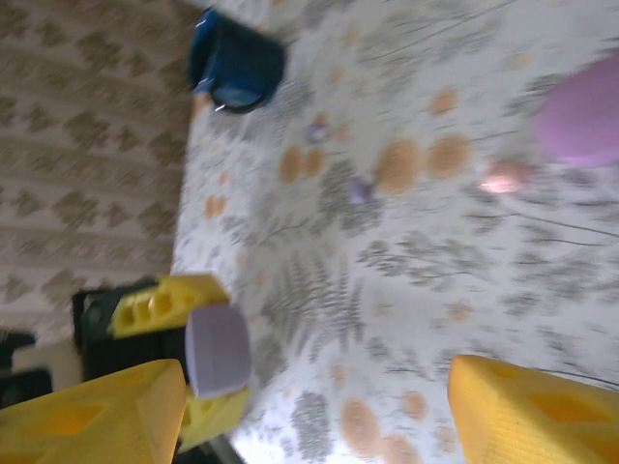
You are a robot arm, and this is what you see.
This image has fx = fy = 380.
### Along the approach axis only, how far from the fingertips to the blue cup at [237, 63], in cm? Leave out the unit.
35.7

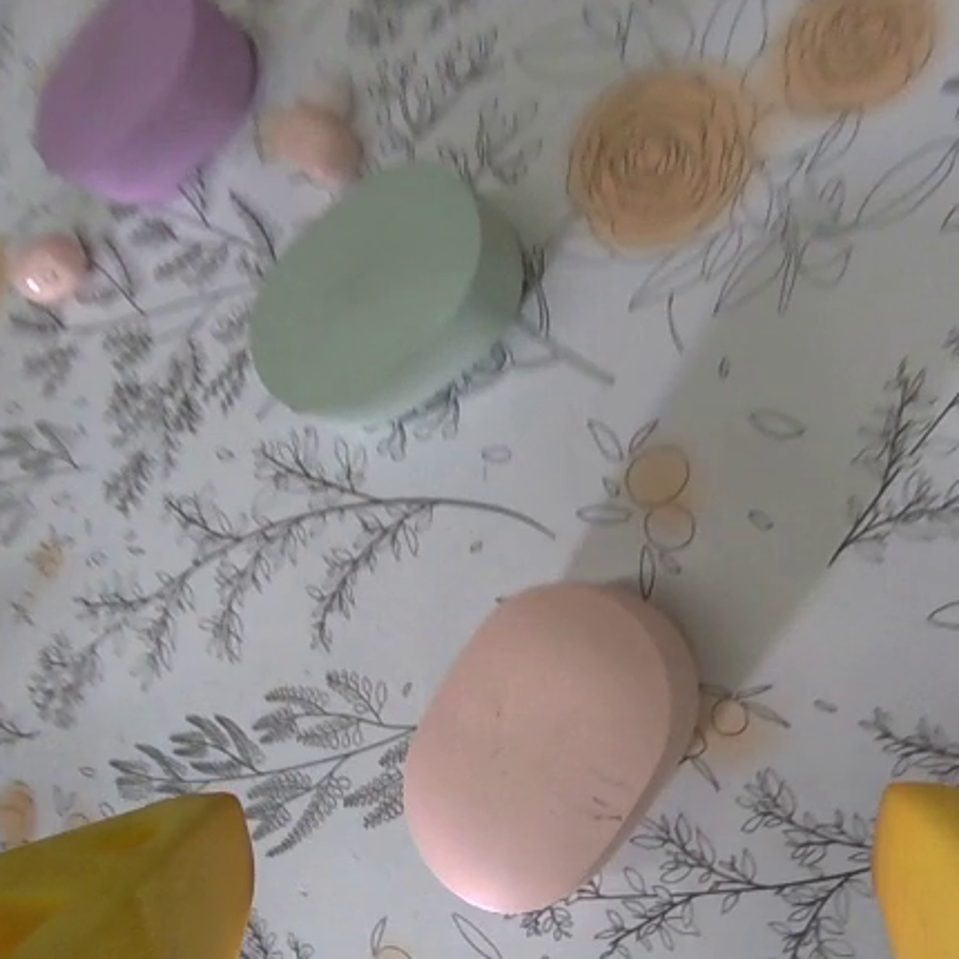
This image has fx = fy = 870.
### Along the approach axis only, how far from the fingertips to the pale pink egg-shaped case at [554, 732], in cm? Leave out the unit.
4.5

